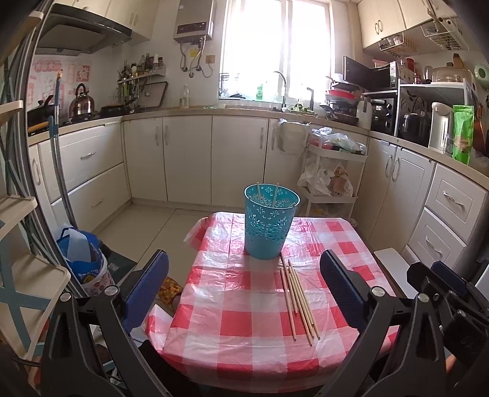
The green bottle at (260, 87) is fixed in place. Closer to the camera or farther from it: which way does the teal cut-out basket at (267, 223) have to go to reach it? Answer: farther
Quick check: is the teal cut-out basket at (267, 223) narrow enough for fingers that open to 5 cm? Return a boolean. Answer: false
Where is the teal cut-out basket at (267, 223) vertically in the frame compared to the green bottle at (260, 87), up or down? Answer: down
